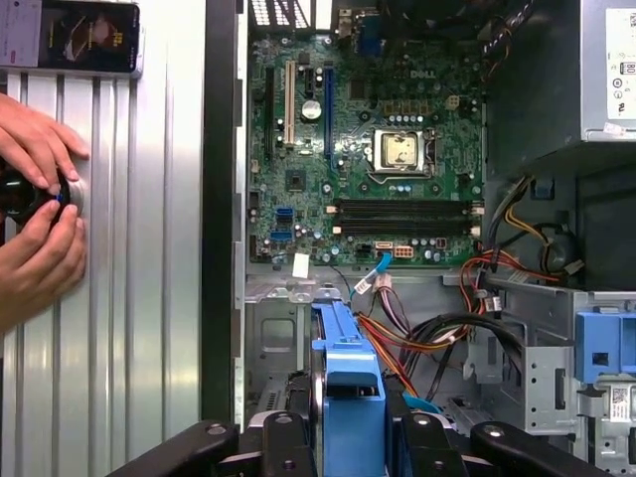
Question: Which is the more faraway one, point (241, 116) or point (144, 219)?
[A] point (144, 219) [B] point (241, 116)
Answer: [A] point (144, 219)

Question: Camera distance of point (83, 459)?
[A] 67 cm [B] 42 cm [C] 27 cm [D] 17 cm
Answer: [B] 42 cm

Question: Estimate the camera's range to point (55, 215).
[A] 39 cm [B] 20 cm [C] 11 cm [D] 5 cm
Answer: [A] 39 cm

Question: What distance separates point (481, 189) from the camera?
[A] 62 cm [B] 42 cm
Answer: [B] 42 cm

Question: Is point (293, 24) at less than 60 cm from the camera?
[A] No [B] Yes
Answer: [B] Yes

